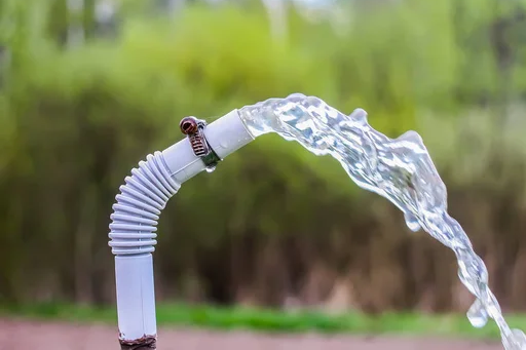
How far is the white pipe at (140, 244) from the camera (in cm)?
103.3
